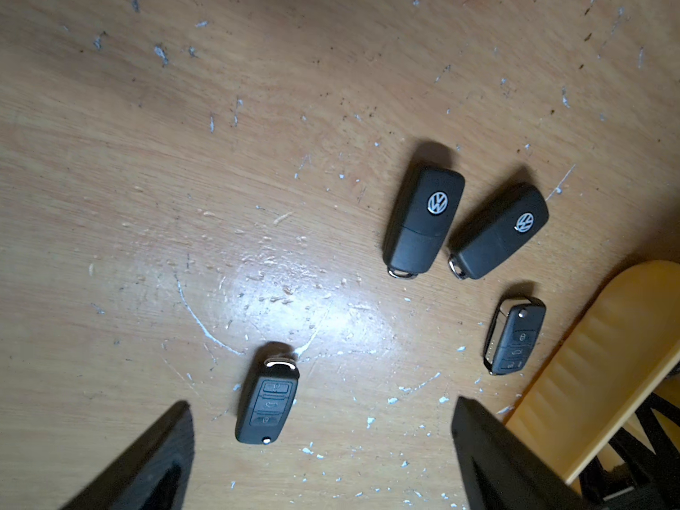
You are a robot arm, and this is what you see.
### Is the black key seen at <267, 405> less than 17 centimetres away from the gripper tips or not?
Yes

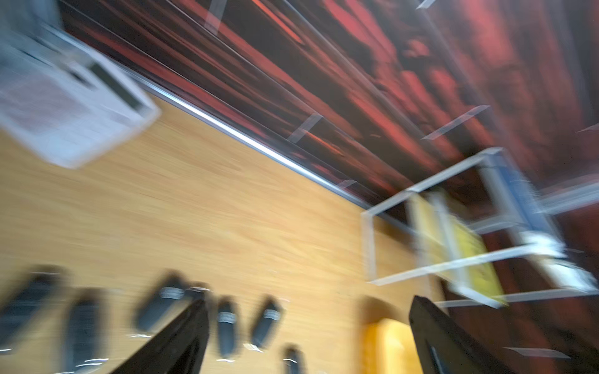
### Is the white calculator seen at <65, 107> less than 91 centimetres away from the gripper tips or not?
Yes

